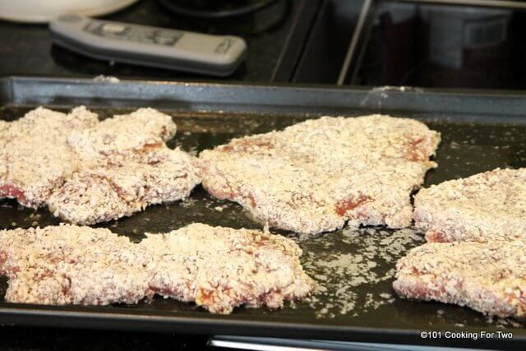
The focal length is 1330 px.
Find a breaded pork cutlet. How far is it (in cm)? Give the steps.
Pixel: (325, 173)
Edge pixels: (203, 181), (435, 164)
Span in pixels = √((435 − 203)² + (181 − 164)²) = 233 px
Physical span ≈ 14.5 cm
Distance = focal length × physical span / span in pixels = 1330 × 14.5 / 233 = 82.8 cm
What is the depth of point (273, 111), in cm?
90.9
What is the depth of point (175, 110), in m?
0.920
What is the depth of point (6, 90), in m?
0.927
